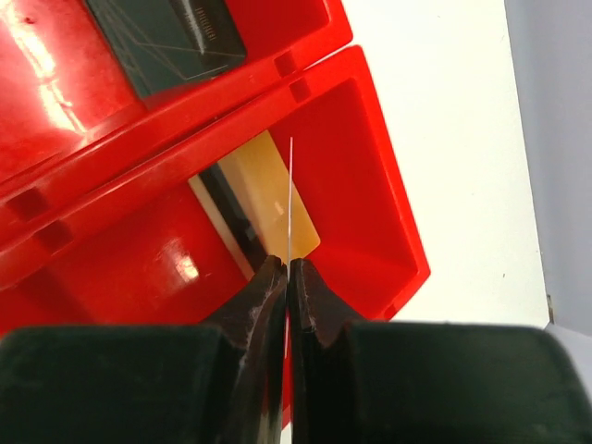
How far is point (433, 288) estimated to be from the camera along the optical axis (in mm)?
326

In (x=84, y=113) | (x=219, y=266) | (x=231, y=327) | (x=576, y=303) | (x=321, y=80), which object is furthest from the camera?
(x=576, y=303)

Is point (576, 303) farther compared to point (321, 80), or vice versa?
point (576, 303)

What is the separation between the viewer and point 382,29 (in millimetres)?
246

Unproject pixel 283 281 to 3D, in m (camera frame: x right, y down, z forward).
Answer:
(-0.003, 0.019, 0.113)

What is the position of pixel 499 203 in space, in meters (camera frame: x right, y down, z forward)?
(0.206, -0.015, 0.362)

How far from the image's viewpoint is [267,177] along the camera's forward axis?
0.681ft

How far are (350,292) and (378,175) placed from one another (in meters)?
0.067

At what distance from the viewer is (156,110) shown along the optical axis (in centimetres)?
10.8

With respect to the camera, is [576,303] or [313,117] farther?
[576,303]

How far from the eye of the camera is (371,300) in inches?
7.13

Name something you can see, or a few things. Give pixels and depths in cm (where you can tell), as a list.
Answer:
- gold-tan card (264, 190): 20.7 cm
- thin card (290, 194)

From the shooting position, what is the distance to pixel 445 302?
0.340 meters

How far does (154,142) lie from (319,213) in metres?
0.124

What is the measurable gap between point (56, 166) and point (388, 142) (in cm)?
12.1

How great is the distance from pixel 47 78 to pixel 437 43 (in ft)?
0.852

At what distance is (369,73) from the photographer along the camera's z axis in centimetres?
14.3

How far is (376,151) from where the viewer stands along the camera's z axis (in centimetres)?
15.3
